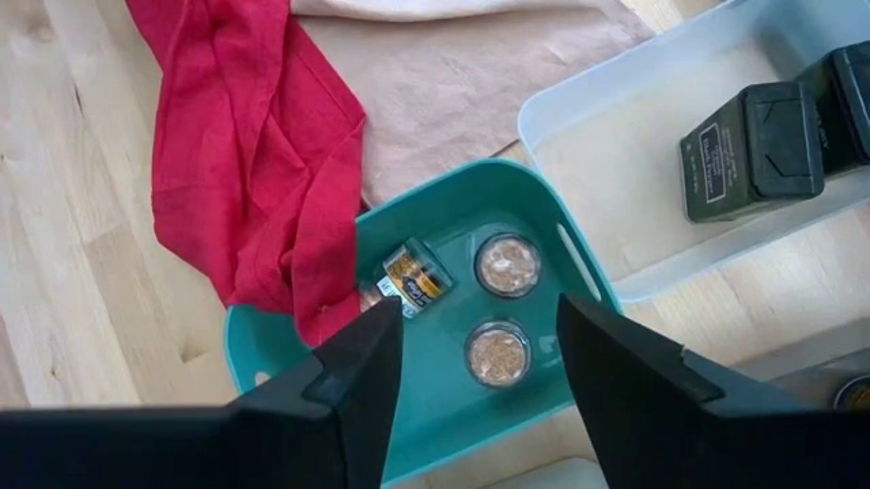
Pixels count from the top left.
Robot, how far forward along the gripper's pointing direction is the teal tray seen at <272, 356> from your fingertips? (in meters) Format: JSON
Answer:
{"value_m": 0.142}
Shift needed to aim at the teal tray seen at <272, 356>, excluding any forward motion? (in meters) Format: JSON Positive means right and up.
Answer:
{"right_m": -0.113, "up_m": -0.110}
